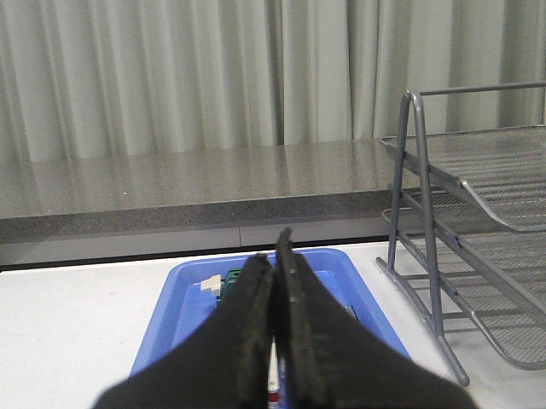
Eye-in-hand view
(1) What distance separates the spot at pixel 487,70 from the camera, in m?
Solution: Around 1.373 m.
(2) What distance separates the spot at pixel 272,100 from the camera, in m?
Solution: Around 1.331 m.
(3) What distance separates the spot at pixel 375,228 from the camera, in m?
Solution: Around 0.750 m.
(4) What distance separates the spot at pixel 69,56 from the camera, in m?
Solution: Around 1.246 m.
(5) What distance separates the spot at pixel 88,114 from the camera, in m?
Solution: Around 1.305 m.
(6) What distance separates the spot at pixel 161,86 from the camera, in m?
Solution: Around 1.302 m.
